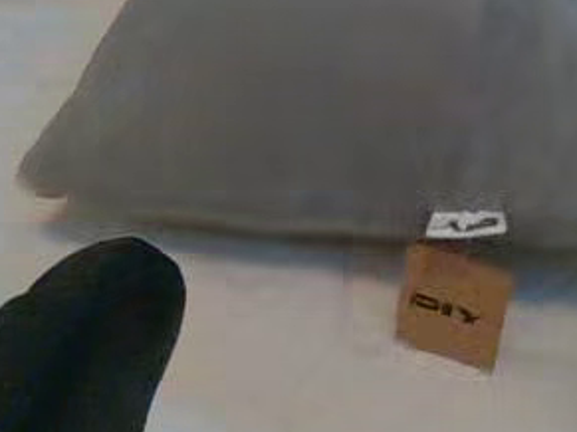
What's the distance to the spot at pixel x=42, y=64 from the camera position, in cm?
45.2 cm
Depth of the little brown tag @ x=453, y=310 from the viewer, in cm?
31.6 cm
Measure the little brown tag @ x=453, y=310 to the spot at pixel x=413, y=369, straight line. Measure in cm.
2.8 cm
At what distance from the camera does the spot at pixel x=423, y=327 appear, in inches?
12.5 in
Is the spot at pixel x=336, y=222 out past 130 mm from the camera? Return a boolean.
true
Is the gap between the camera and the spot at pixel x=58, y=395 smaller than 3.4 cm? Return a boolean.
false
